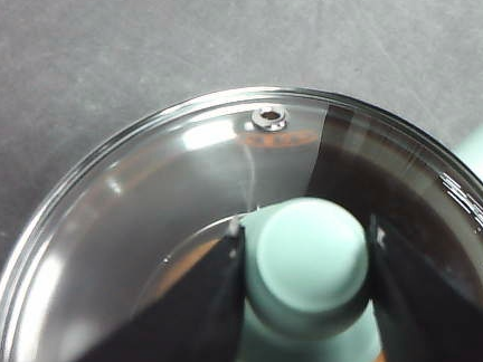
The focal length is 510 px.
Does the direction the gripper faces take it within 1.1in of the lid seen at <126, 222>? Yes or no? No
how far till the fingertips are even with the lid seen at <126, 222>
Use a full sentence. The forward offset of the lid seen at <126, 222> from the gripper's fingertips along the gripper's axis is 5cm.
